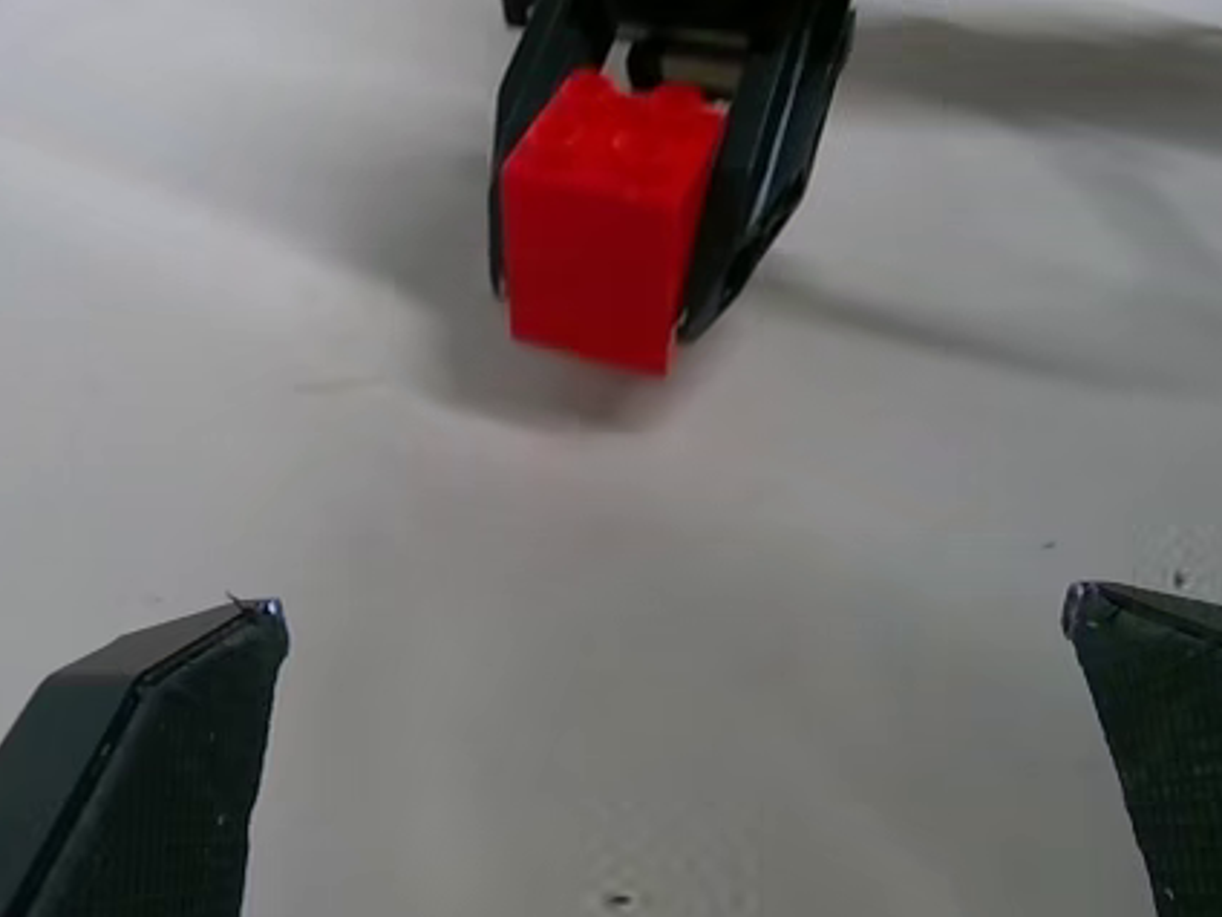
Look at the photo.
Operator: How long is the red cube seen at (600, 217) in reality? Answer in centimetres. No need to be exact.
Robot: 5cm
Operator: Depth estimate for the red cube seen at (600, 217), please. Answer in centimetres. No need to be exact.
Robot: 18cm
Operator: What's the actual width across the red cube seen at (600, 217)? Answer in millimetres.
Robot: 32mm
